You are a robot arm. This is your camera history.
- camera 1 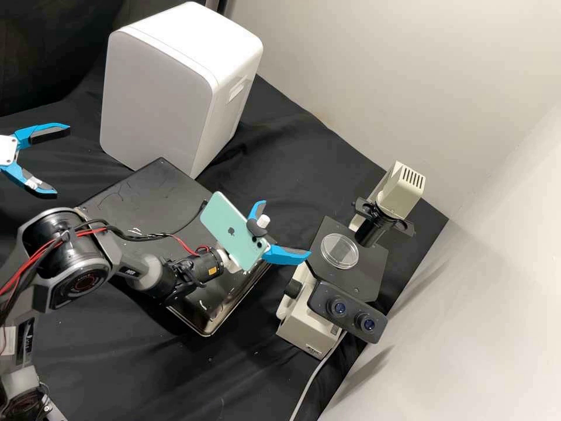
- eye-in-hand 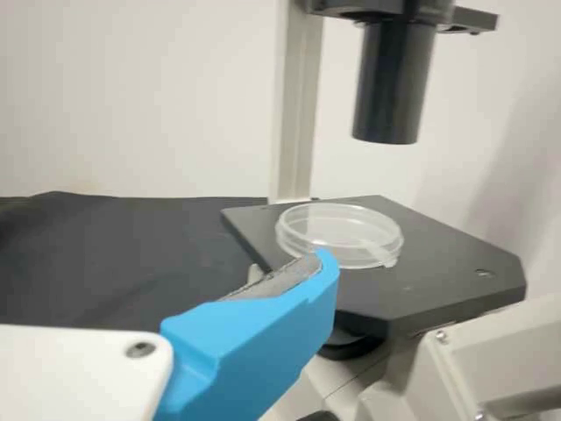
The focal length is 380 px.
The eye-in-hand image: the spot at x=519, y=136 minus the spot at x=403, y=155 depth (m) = -0.156
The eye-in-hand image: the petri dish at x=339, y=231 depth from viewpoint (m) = 0.275
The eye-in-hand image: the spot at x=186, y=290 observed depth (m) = 0.549
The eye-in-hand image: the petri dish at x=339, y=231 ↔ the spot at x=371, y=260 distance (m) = 0.037
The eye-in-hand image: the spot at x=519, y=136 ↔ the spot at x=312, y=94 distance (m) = 0.194
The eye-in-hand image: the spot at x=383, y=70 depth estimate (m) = 0.229
